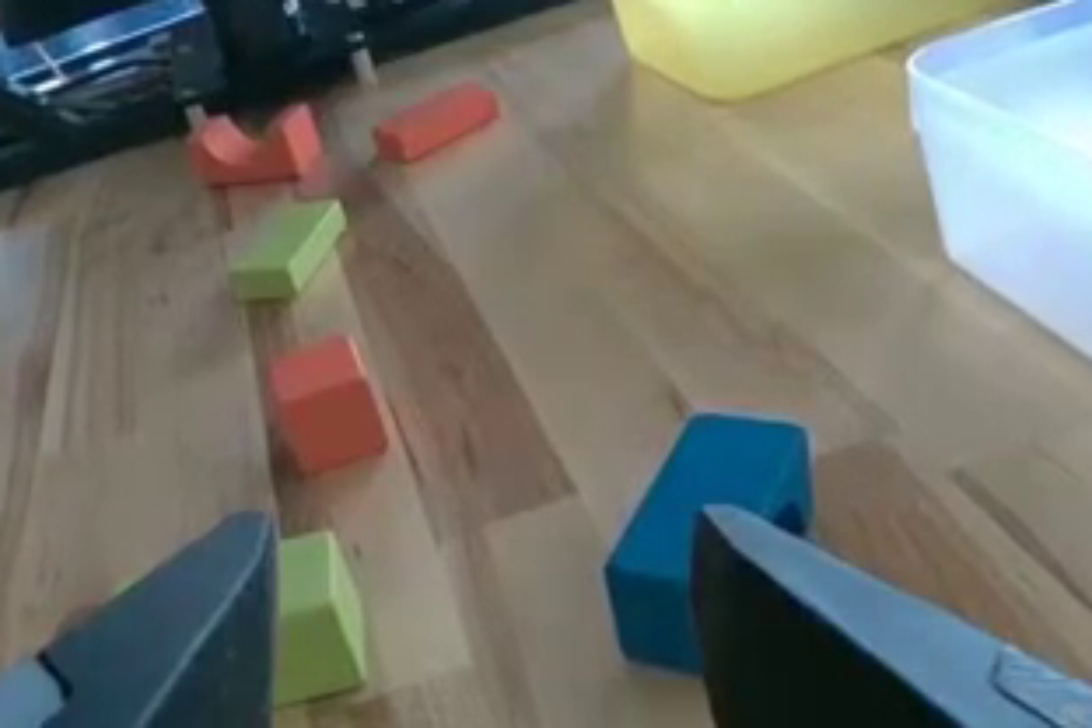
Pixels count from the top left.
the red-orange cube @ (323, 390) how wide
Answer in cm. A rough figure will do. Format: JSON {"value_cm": 3}
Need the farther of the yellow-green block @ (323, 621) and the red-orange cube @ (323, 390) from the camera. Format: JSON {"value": "red-orange cube"}
